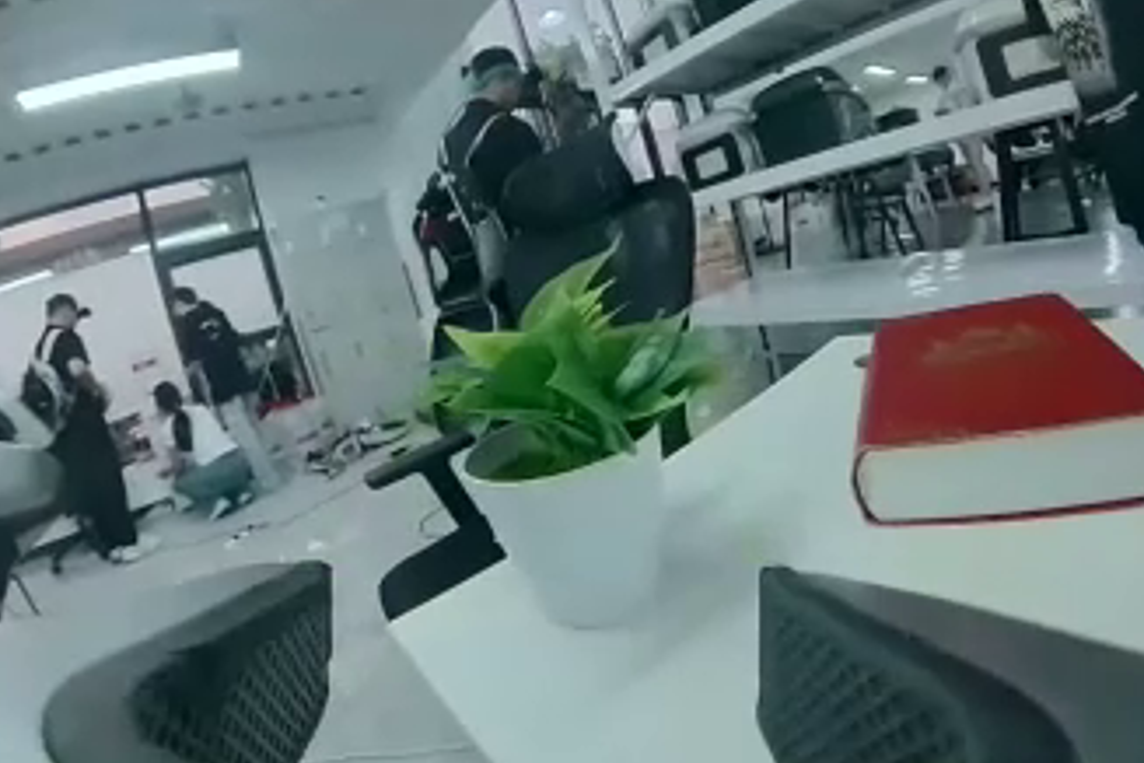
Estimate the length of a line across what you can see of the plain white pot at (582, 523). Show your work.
Actual span ≈ 8.6 cm
Opposite edges: (497, 540), (661, 527)
Apparent span = √((661 − 497)² + (540 − 527)²) = 165 px
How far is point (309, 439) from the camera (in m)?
4.155
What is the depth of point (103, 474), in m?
2.968
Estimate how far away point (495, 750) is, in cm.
20.1
